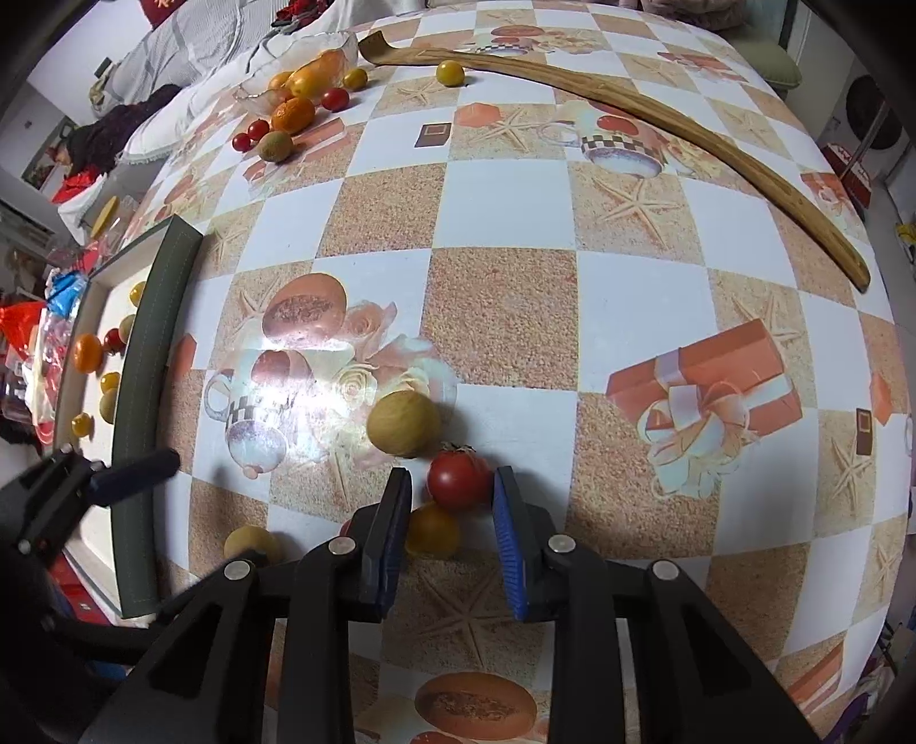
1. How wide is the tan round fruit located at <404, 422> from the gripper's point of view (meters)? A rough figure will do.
It measures about 0.03 m.
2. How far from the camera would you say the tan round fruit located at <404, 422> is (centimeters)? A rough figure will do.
12 cm or so.
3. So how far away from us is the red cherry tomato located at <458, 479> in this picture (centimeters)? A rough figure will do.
Somewhere near 11 cm.
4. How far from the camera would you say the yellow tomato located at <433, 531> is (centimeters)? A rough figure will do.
The yellow tomato located at <433, 531> sits about 11 cm away.
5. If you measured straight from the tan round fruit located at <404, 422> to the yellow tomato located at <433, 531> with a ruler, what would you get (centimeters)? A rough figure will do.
My estimate is 4 cm.
